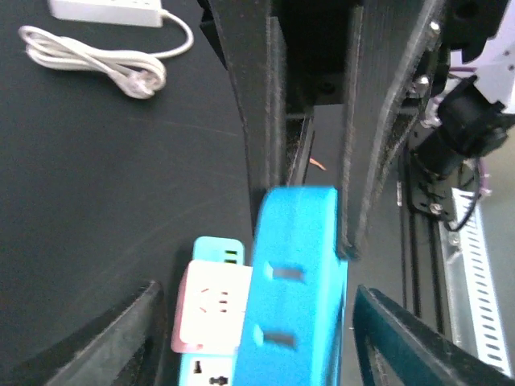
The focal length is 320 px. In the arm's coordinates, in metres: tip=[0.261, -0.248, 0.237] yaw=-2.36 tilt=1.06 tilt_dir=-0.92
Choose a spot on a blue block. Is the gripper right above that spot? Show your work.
Blue block: pixel (290, 346)
Going straight down, the gripper lands at: (260, 304)
Error right in the picture ≈ -0.001 m
Error up in the picture ≈ -0.017 m
Picture right, in the arm's axes = (cos(yaw), sin(yaw)) = (cos(-2.36), sin(-2.36)) = (-0.710, -0.704)
Picture up, in the arm's axes = (-sin(yaw), cos(yaw)) = (0.704, -0.710)
Move = error right · picture right + error up · picture up = -0.001 · (-0.710, -0.704) + (-0.017) · (0.704, -0.710) = (-0.011, 0.013) m
Target = tip + move = (0.261, -0.248) + (-0.011, 0.013) = (0.250, -0.235) m
Distance to move = √((-0.011)² + 0.013²) = 0.017 m
Lined up (within 0.02 m)? 0.017 < 0.02, so yes
